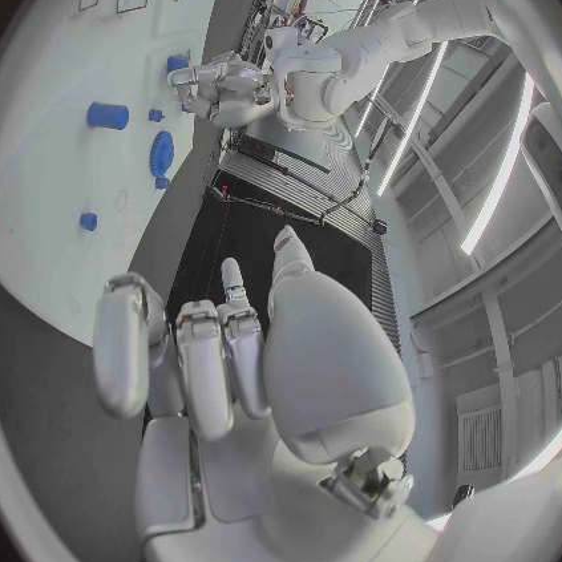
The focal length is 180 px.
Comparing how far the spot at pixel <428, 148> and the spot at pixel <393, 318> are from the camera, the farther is the spot at pixel <428, 148>.
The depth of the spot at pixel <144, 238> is 26 cm.
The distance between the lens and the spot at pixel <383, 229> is 120 cm.
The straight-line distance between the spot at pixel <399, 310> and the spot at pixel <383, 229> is 85 cm.
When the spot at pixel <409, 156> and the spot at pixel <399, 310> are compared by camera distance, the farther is the spot at pixel <409, 156>.
